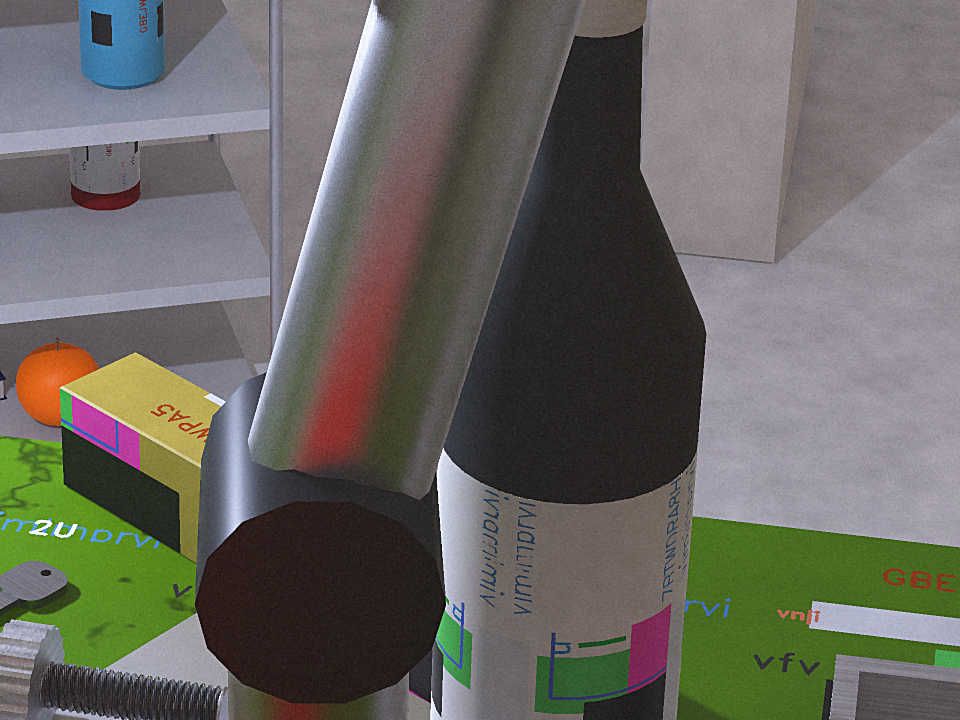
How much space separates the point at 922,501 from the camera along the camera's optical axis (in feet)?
7.96

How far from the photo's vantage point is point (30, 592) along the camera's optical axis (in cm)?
109.6

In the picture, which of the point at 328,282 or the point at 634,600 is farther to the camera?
the point at 634,600

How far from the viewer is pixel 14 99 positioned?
2.31 m

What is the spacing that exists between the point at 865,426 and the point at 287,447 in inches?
70.60

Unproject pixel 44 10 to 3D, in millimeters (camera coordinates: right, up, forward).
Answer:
(-340, 273, 2445)

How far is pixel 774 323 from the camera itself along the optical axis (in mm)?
2659

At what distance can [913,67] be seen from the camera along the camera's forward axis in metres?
3.11

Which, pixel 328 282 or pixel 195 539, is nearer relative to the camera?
pixel 328 282

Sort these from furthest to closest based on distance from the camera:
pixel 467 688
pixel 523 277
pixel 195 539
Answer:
pixel 195 539
pixel 467 688
pixel 523 277

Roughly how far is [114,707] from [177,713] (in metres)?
0.02

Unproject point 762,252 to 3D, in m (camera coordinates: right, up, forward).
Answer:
(0.248, 0.094, 2.742)

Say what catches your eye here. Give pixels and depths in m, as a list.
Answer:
- bolt (89, 689): 1.013 m

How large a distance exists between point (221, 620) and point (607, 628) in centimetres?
17.5

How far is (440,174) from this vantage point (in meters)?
0.72

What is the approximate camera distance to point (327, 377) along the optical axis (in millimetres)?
749

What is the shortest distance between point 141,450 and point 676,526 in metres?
0.28

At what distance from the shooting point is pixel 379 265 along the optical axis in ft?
2.40
